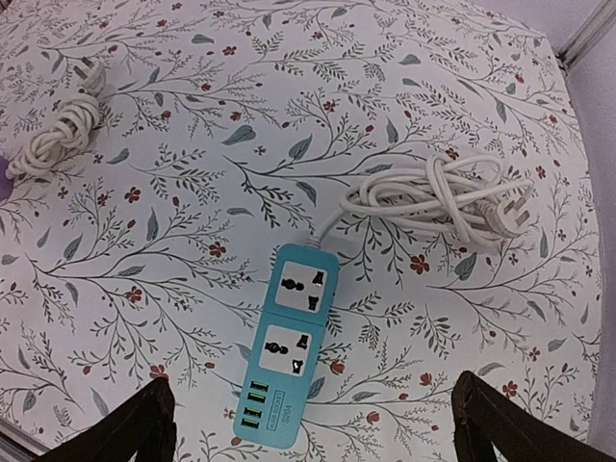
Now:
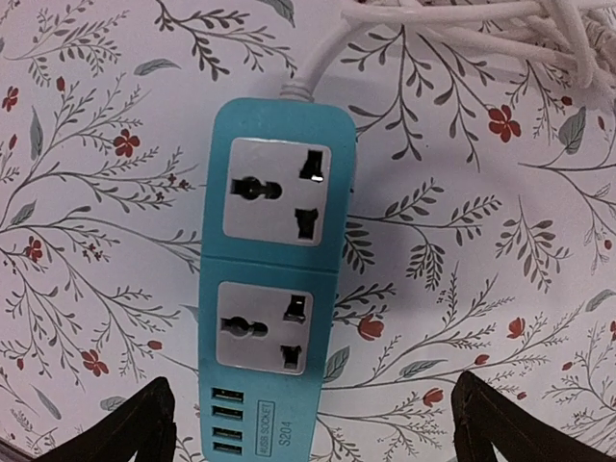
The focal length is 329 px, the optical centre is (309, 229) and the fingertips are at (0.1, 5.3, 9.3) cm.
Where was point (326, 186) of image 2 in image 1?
[323, 288]
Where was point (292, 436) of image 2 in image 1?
[290, 416]
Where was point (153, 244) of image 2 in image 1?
[224, 307]
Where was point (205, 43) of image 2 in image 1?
[268, 206]
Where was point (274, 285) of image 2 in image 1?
[294, 329]
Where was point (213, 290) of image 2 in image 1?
[265, 328]
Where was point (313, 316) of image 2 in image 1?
[310, 346]
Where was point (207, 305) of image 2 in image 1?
[260, 335]
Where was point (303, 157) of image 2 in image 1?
[315, 274]
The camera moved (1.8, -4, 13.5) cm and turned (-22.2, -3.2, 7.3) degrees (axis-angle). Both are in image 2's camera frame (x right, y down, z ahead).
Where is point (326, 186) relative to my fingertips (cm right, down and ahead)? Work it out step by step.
Same point in image 1: (323, 288)
Lens distortion: small
With the camera's turn undone = (323, 288) rotated by (22.2, 3.2, -7.3) degrees = (341, 156)
Shift in y = 156 - 186 = -30 px
Pixels from centre = 156 - 229 = -73 px
Depth = (focal length * move down - pixels from centre * move ahead) / shift = (329 * (-4) - (-73) * 13.5) / (-30) = (-1316 - (-985.5)) / (-30) = -330.5 / (-30) = 11.0 cm
Right of the camera = (x - centre x) * depth / focal length = (326 - 309) * 11.0 / 329 = 0.6 cm
Down from the camera = (y - centre y) * depth / focal length = (186 - 229) * 11.0 / 329 = -1.4 cm
From the fingertips = (right, down, depth) - fingertips = (0.6, -1.4, 11.0) - (0.1, 5.3, 9.3) = (0.5, -6.7, 1.7) cm
Between the fingers? no
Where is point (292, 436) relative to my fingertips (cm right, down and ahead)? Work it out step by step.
Same point in image 1: (290, 416)
Lens distortion: noticeable, but triangulation still works here
With the camera's turn undone = (290, 416) rotated by (22.2, 3.2, -7.3) degrees = (323, 272)
Shift in y = 272 - 436 = -164 px
Pixels from centre = 272 - 229 = 43 px
Depth = (focal length * move down - pixels from centre * move ahead) / shift = (329 * (-4) - 43 * 13.5) / (-164) = (-1316 - 580.5) / (-164) = -1896.5 / (-164) = 11.6 cm
Right of the camera ≈ -0.7 cm
Down from the camera ≈ 8.5 cm
From the fingertips = (right, down, depth) - fingertips = (-0.7, 8.5, 11.6) - (0.1, 5.3, 9.3) = (-0.8, 3.2, 2.3) cm
Between the fingers? no
